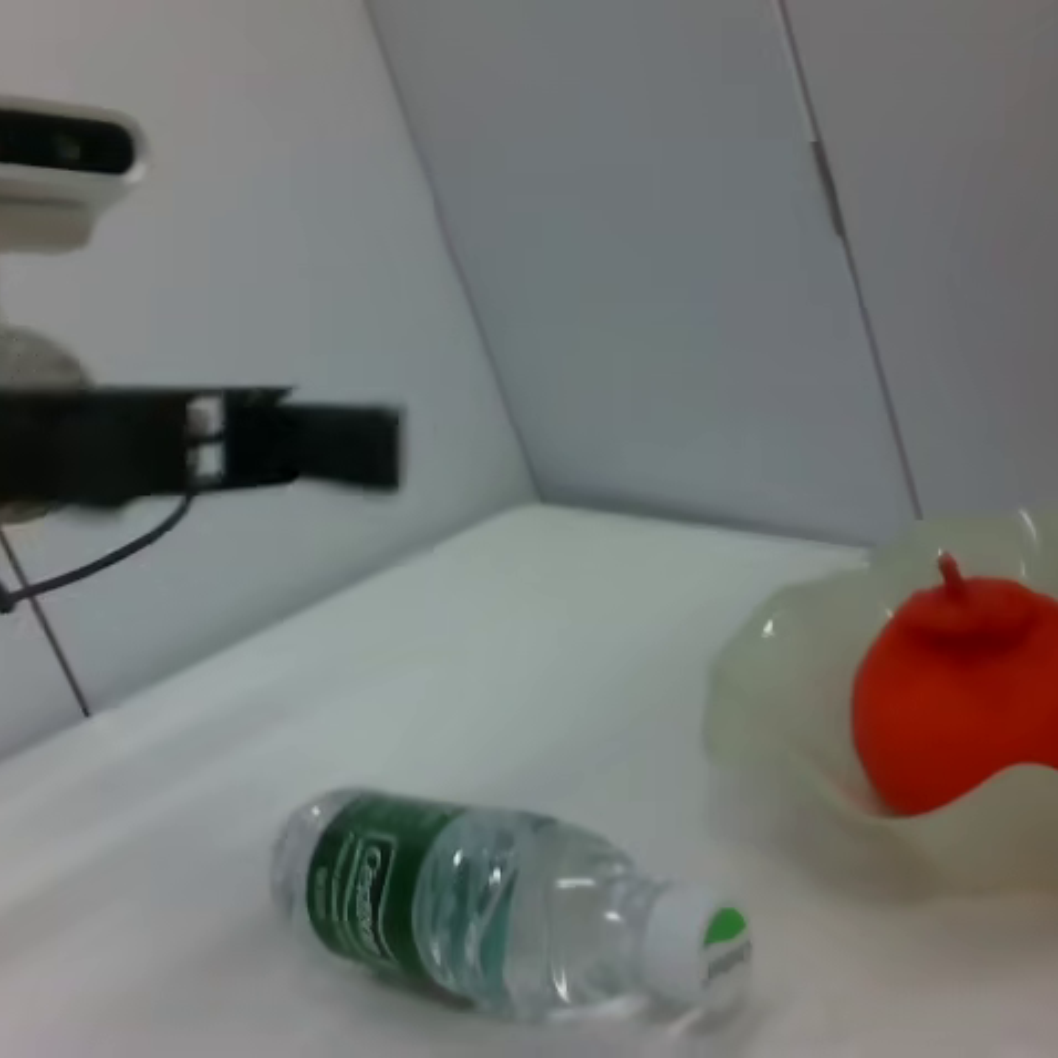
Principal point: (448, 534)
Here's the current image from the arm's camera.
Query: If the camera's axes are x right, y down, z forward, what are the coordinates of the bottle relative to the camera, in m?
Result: (0.016, 0.113, 0.404)
